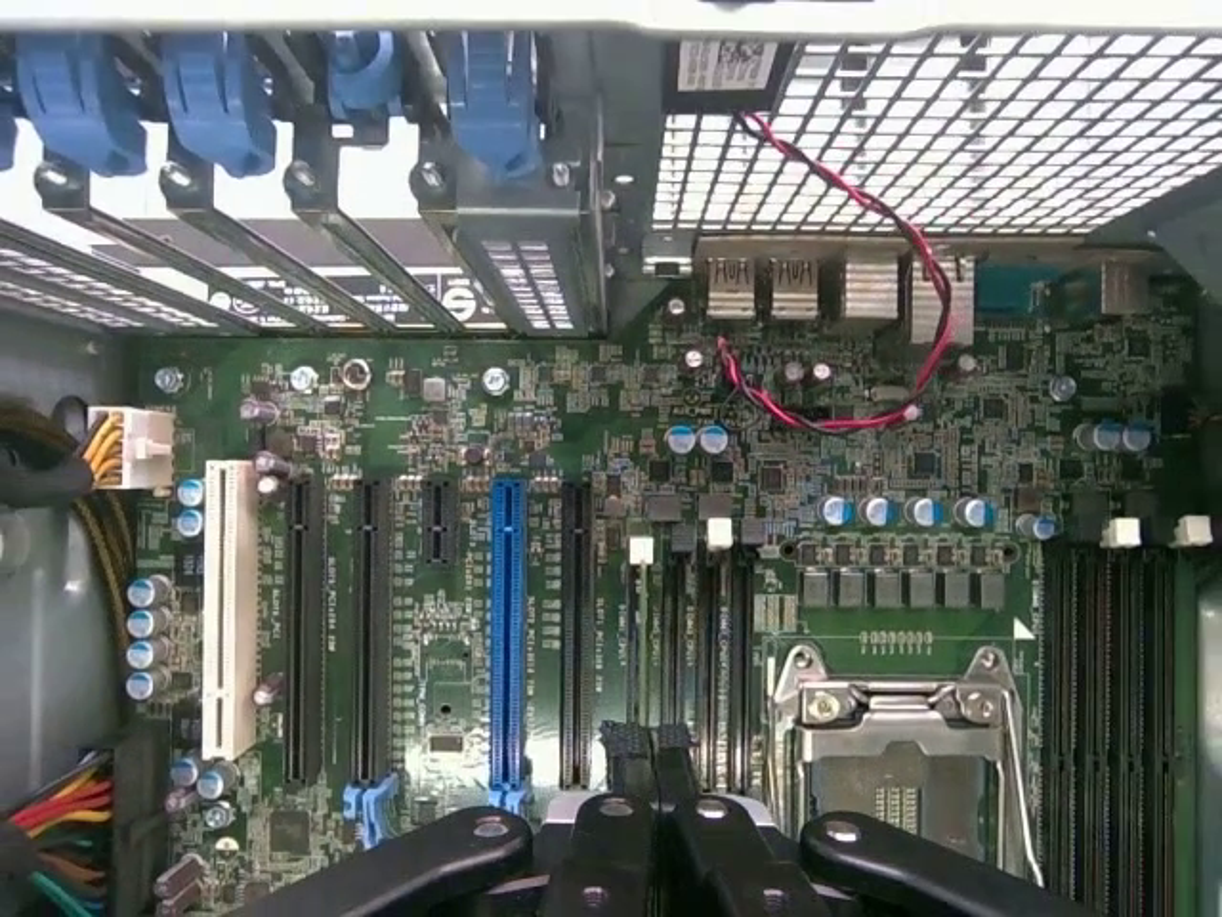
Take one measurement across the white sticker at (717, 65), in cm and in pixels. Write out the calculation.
Physical size: about 1.2 cm
Edge pixels: (678, 65), (772, 65)
Size in the image = 772 - 678 = 94 px
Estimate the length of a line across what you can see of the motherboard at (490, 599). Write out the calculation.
Physical size: about 27.8 cm
Edge pixels: (165, 611), (1071, 580)
Size in the image = sqrt((1071 - 165)^2 + (611 - 580)^2) = 907 px
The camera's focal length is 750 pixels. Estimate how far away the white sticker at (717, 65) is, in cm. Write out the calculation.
Distance = focal length * physical size / size in the image = 750 * 1.2 / 94 = 9.6 cm
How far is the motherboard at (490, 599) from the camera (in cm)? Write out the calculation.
Distance = focal length * physical size / size in the image = 750 * 27.8 / 907 = 23.0 cm
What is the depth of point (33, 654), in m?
0.20
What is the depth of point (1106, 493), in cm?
22.9
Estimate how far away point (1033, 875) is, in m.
0.22
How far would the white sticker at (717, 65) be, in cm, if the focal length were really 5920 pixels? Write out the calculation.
Distance = focal length * physical size / size in the image = 5920 * 1.2 / 94 = 75.6 cm
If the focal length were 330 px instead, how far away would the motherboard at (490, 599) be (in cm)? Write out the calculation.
Distance = focal length * physical size / size in the image = 330 * 27.8 / 907 = 10.1 cm
